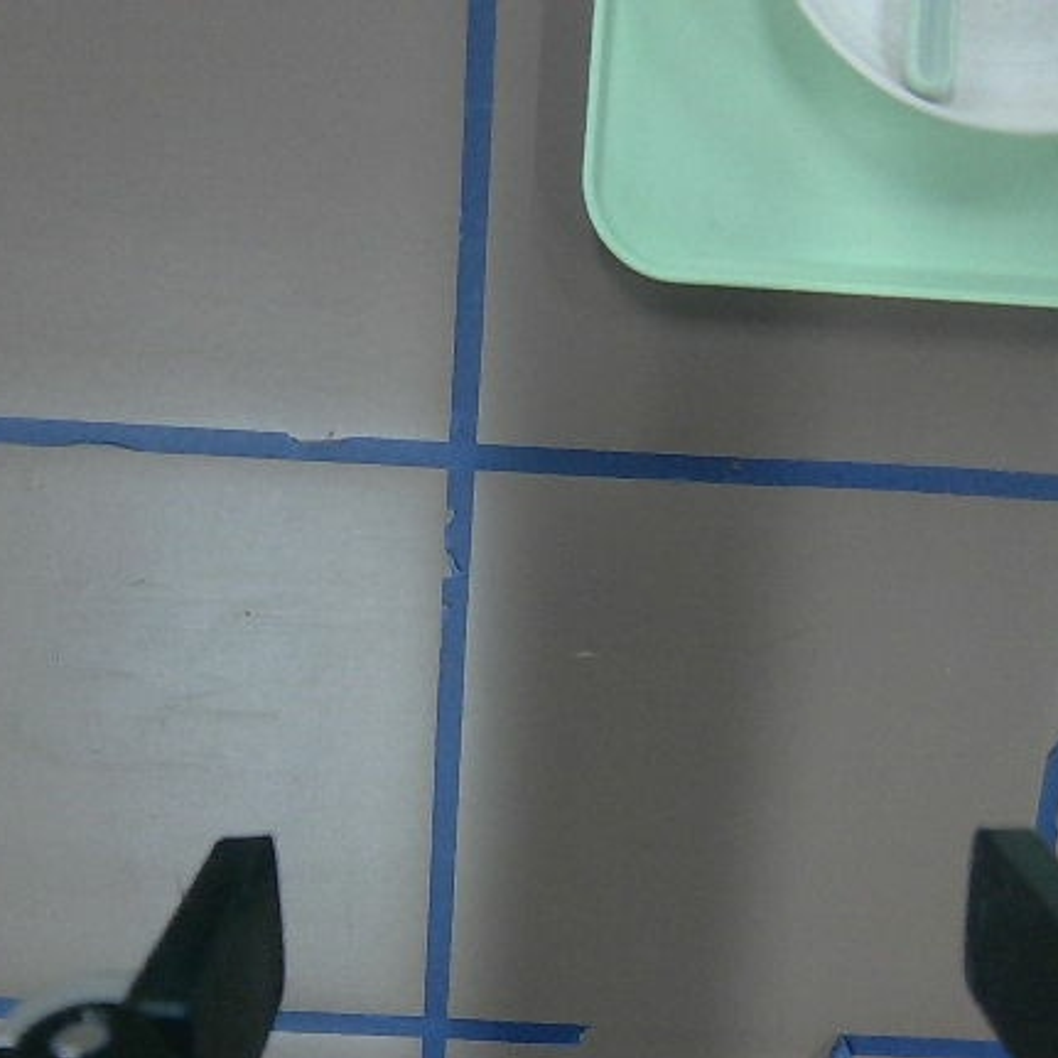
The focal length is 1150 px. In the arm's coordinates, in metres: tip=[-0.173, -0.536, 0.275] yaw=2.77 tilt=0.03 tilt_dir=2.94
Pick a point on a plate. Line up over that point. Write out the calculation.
Plate: at (1044, 67)
Where the gripper would land: (565, 541)
Error right in the image ≈ 0.164 m
Error up in the image ≈ 0.162 m
Image right, in the arm's axes = (cos(yaw), sin(yaw)) = (cos(2.77), sin(2.77)) = (-0.932, 0.363)
Image up, in the arm's axes = (-sin(yaw), cos(yaw)) = (-0.363, -0.932)
Move = error right × image right + error up × image up = 0.164 × (-0.932, 0.363) + 0.162 × (-0.363, -0.932) = (-0.212, -0.091) m
New position = tip + move = (-0.173, -0.536) + (-0.212, -0.091) = (-0.385, -0.627) m
Distance to move = √((-0.212)² + (-0.091)²) = 0.231 m
Already lined up (within 0.02 m)? 0.231 ≥ 0.02, so no
